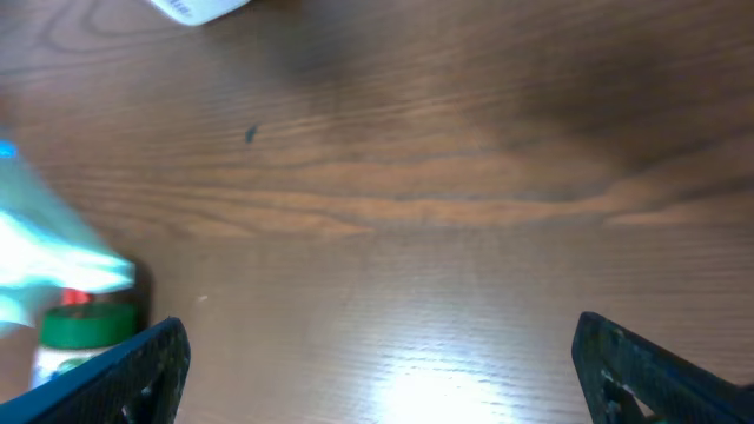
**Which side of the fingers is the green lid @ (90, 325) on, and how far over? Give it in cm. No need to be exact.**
left: 23cm

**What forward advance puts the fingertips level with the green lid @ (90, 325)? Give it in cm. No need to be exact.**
17cm

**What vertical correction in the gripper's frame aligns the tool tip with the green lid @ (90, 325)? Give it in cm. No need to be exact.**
down: 14cm

